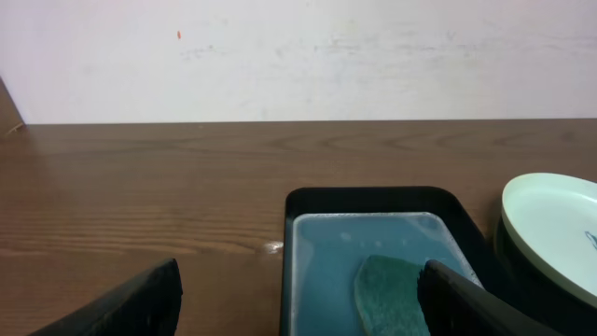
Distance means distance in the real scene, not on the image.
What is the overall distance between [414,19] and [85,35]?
0.600 meters

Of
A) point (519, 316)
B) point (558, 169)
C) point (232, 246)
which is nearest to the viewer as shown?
point (519, 316)

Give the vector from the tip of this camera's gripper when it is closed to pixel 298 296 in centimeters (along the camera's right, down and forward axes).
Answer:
(-0.2, 7.7, 16.7)

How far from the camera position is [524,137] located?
1.813 feet

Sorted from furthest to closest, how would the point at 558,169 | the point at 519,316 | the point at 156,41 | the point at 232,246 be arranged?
1. the point at 156,41
2. the point at 558,169
3. the point at 232,246
4. the point at 519,316

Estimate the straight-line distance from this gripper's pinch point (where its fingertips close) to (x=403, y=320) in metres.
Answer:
0.170

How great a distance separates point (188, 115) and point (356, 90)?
1.142 ft

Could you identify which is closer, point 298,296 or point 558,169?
point 298,296

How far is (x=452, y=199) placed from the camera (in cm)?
33.3

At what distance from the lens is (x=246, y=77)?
595 mm

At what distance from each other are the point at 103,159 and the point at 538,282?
585 millimetres

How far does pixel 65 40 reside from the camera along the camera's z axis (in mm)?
546

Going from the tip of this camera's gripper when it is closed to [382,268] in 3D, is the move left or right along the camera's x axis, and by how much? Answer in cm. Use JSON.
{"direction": "right", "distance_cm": 7.3}

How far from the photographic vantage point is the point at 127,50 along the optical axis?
55.9cm

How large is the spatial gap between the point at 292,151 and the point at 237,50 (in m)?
0.232

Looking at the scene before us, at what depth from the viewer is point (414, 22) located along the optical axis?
0.554 meters

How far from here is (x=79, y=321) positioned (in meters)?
0.058

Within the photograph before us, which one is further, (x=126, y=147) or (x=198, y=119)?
(x=198, y=119)

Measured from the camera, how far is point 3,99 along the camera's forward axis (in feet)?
1.889

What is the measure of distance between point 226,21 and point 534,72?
1.983 ft

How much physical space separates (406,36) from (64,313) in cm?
62.6

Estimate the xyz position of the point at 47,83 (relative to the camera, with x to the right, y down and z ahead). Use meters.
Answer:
(-0.494, -0.165, 0.582)

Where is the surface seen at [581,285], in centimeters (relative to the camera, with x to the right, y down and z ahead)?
(23.5, 9.8, 25.2)

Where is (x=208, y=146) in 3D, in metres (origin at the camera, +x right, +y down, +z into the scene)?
(-0.159, -0.039, 0.518)

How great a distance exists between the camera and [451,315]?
77 millimetres

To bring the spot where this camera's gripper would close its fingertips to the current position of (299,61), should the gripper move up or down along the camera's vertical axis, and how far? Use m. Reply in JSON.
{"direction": "up", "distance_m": 0.241}

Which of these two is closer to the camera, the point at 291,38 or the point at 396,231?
the point at 396,231
